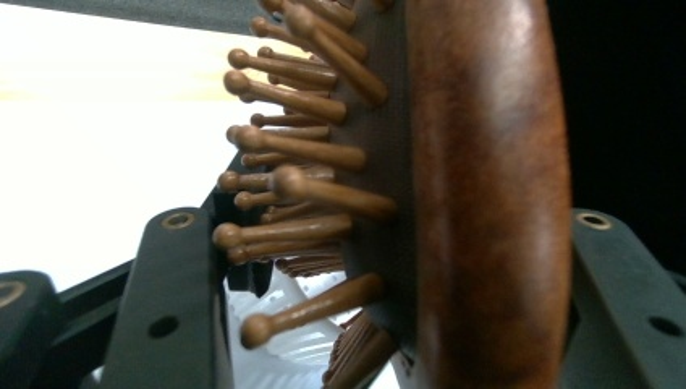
A string stretched from the point at x=298, y=362 to the point at x=207, y=49 would measure 26.3 cm.
Weighing the point at x=54, y=271 against the point at x=185, y=91 for camera distance, the nearer is the point at x=54, y=271.
Of the point at x=207, y=49 and the point at x=298, y=362, the lower depth value goes to the point at x=298, y=362.
Of the point at x=104, y=240 and the point at x=194, y=47, the more distant from the viewpoint is the point at x=194, y=47.
The segment joining the point at x=54, y=271 and the point at x=71, y=198 has a length of 3.9 cm.
The point at x=71, y=198 has a depth from the camera of 18.1 cm.
